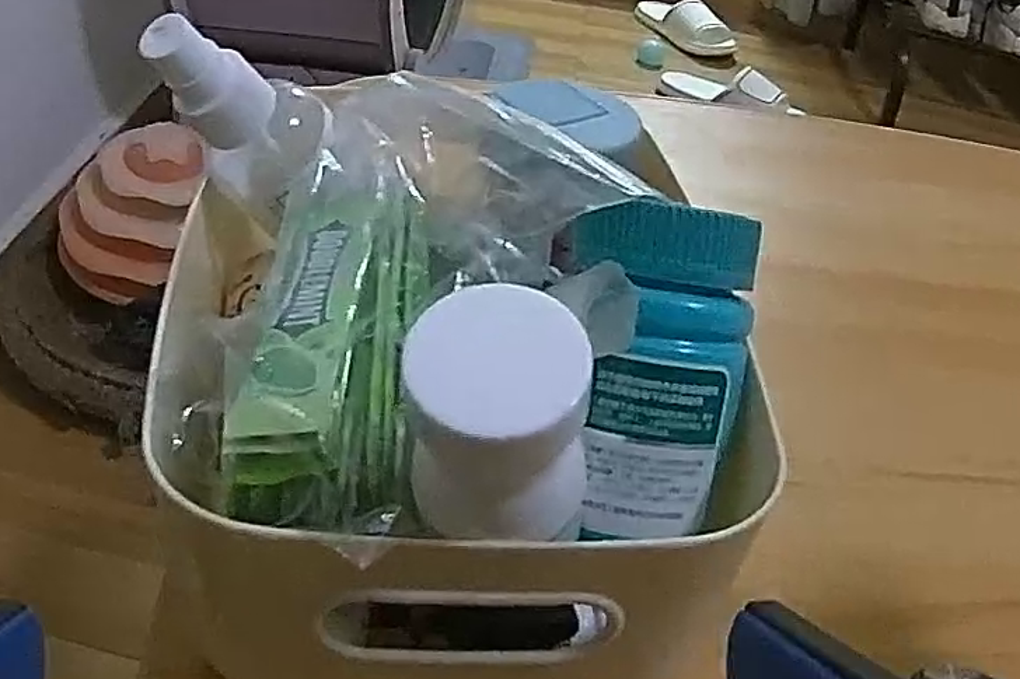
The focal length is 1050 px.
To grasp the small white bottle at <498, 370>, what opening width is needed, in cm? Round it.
approx. 3 cm

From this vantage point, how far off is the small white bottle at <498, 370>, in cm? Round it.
approx. 18 cm

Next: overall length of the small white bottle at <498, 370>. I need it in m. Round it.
approx. 0.05 m

